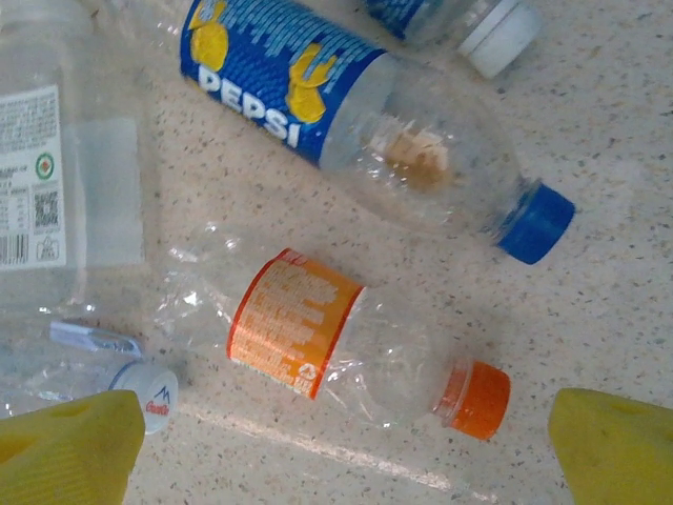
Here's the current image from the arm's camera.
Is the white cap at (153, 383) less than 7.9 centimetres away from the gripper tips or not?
no
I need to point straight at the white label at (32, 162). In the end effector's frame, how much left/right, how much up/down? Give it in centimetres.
left: 14.7 centimetres, then up: 2.7 centimetres
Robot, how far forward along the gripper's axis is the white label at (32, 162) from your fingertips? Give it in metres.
approximately 0.124 metres
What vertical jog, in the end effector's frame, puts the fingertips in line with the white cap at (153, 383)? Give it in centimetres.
down: 7.2 centimetres
